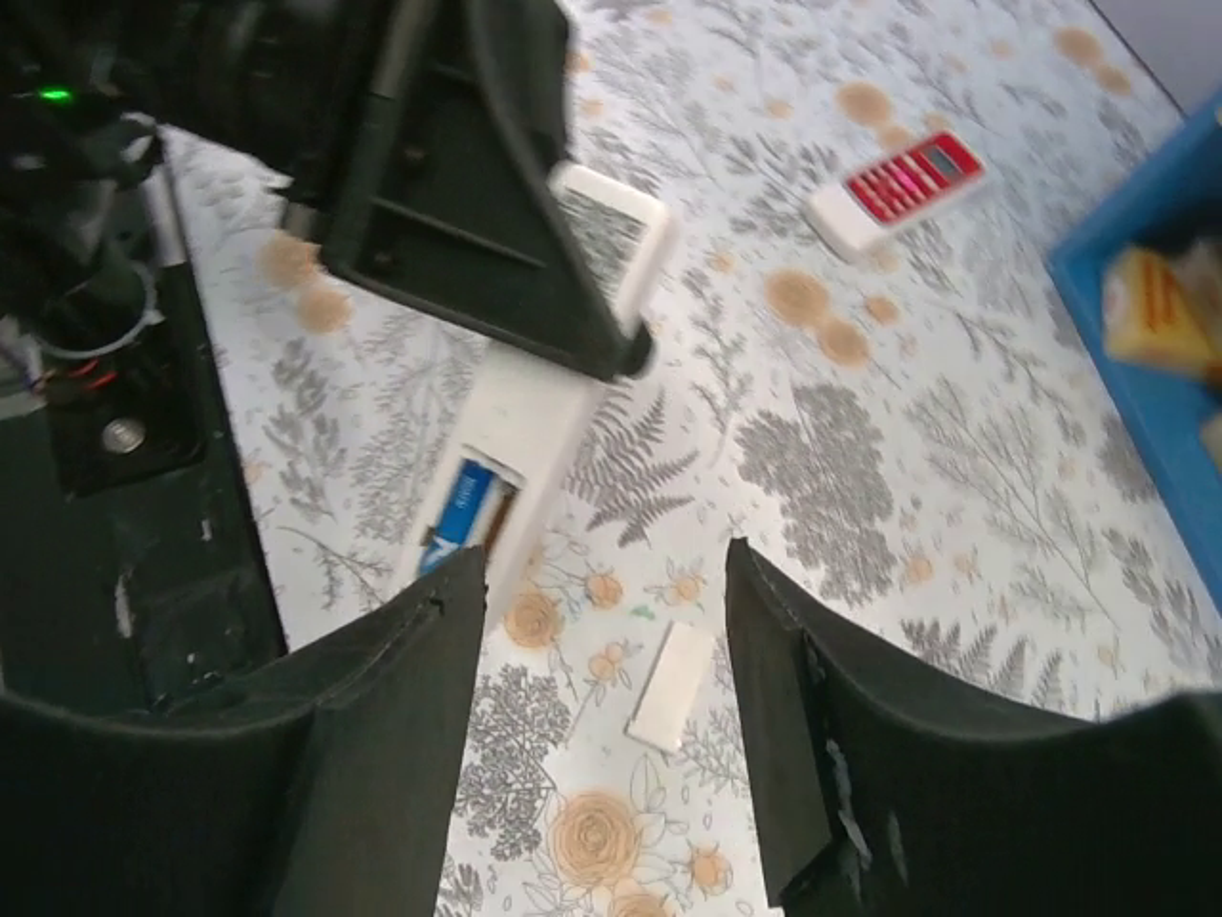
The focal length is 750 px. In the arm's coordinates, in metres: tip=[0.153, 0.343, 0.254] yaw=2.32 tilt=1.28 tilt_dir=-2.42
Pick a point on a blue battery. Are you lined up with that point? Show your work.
Blue battery: pixel (472, 482)
Going straight down, the gripper lands at: (564, 699)
Error right in the picture ≈ -0.034 m
Error up in the picture ≈ 0.045 m
Picture right, in the arm's axes = (cos(yaw), sin(yaw)) = (cos(2.32), sin(2.32)) = (-0.681, 0.732)
Picture up, in the arm's axes = (-sin(yaw), cos(yaw)) = (-0.732, -0.681)
Move = error right × picture right + error up × picture up = -0.034 × (-0.681, 0.732) + 0.045 × (-0.732, -0.681) = (-0.010, -0.056) m
Target = tip + move = (0.153, 0.343) + (-0.010, -0.056) = (0.143, 0.287) m
Distance to move = √((-0.010)² + (-0.056)²) = 0.057 m
Lined up (within 0.02 m)? 0.057 ≥ 0.02, so no
